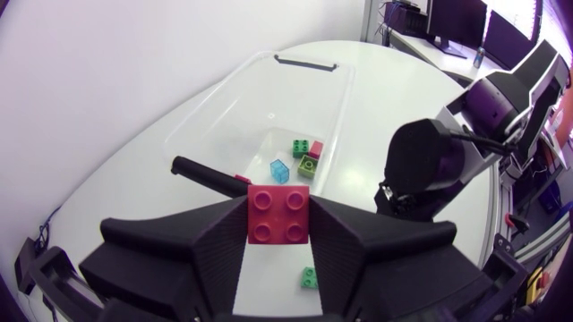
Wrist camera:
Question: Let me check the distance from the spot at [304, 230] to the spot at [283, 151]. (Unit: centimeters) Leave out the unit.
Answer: 33.4

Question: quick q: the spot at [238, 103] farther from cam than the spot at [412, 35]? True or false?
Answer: False

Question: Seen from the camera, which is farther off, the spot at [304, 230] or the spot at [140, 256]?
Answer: spot at [304, 230]

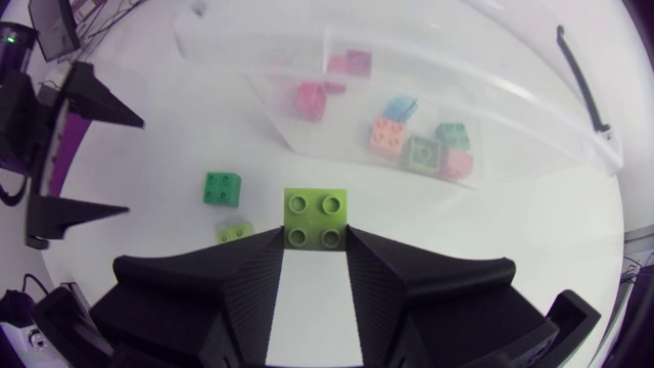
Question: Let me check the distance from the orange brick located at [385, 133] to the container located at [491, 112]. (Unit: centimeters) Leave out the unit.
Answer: 7.6

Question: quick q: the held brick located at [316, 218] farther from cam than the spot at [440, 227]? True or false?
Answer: False

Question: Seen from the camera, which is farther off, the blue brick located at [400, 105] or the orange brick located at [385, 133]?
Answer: orange brick

